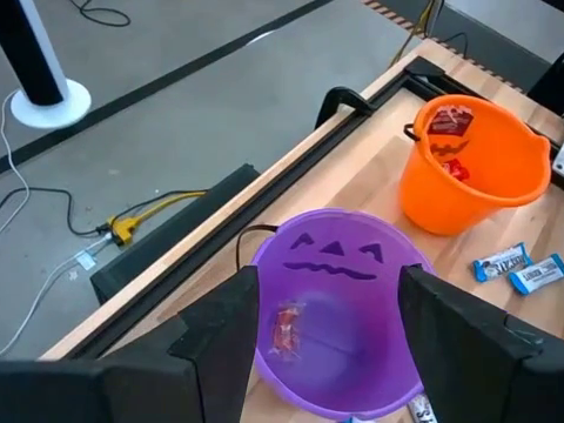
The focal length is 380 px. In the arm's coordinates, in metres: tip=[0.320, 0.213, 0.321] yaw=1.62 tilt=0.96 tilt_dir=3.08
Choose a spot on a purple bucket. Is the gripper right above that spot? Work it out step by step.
Purple bucket: at (330, 260)
Spot straight below the gripper: (254, 418)
Offset right in the picture: about 0.071 m
Offset up in the picture: about 0.154 m
Picture right, in the arm's axes = (cos(yaw), sin(yaw)) = (cos(1.62), sin(1.62)) = (-0.049, 0.999)
Picture up, in the arm's axes = (-sin(yaw), cos(yaw)) = (-0.999, -0.049)
Move = offset right * picture right + offset up * picture up = 0.071 * (-0.049, 0.999) + 0.154 * (-0.999, -0.049) = (-0.157, 0.063) m
Goal = tip + move = (0.320, 0.213) + (-0.157, 0.063) = (0.163, 0.276) m
Distance to move = sqrt((-0.157)^2 + 0.063^2) = 0.169 m
Lined up (within 0.02 m)? 0.169 >= 0.02, so no
